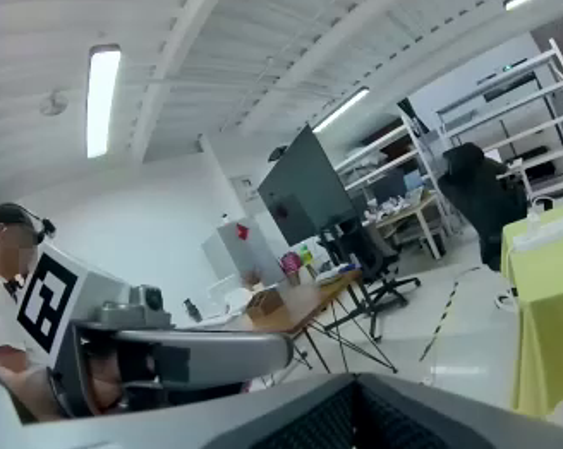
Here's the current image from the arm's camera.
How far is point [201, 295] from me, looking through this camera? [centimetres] 297.7 centimetres from the camera.
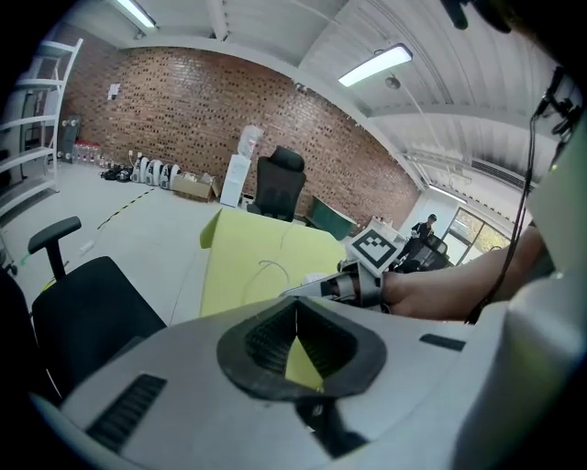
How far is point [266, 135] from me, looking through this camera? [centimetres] 205.2 centimetres from the camera.
